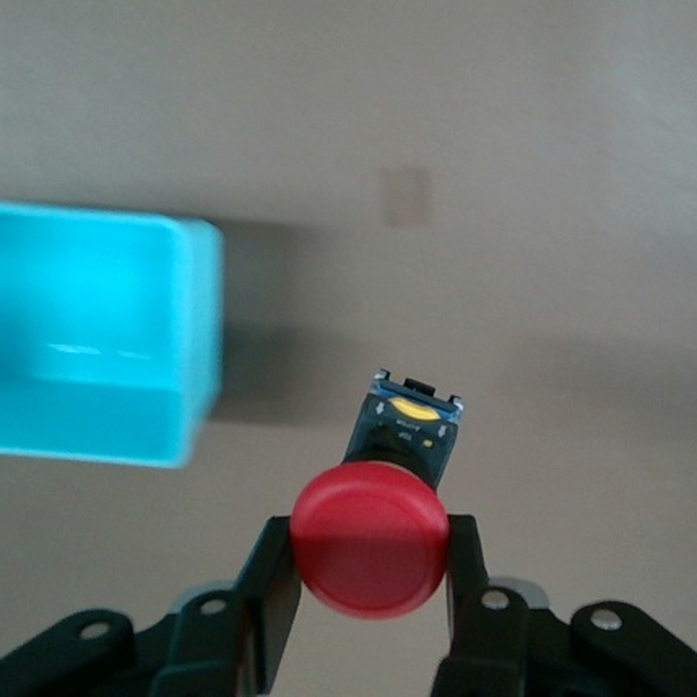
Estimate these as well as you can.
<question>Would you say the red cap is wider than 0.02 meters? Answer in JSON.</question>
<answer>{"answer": true}</answer>
